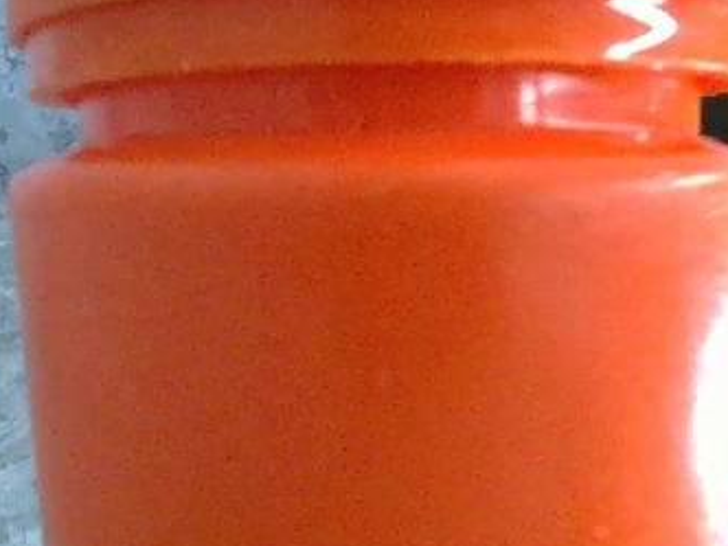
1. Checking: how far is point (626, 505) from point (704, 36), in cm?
2.8 centimeters
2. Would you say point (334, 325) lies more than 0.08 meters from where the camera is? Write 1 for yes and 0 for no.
0
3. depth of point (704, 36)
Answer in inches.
2.0 inches
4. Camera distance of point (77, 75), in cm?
5.1 centimeters
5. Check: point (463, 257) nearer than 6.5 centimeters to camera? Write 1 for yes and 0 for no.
1
